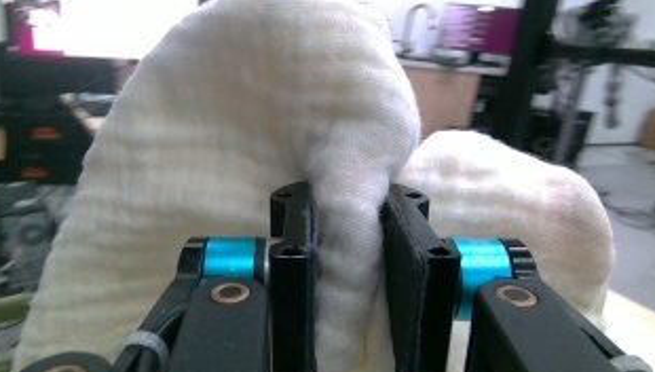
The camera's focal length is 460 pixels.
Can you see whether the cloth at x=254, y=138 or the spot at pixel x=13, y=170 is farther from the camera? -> the spot at pixel x=13, y=170
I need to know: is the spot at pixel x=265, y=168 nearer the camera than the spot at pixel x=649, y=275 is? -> yes
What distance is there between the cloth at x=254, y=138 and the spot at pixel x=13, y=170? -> around 275 centimetres
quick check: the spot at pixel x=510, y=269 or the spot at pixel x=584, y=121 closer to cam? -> the spot at pixel x=510, y=269
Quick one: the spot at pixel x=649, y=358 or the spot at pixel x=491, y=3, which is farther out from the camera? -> the spot at pixel x=491, y=3
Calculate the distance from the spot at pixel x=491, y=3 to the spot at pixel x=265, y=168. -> around 403 centimetres
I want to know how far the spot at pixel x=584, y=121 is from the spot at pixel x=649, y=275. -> around 196 centimetres
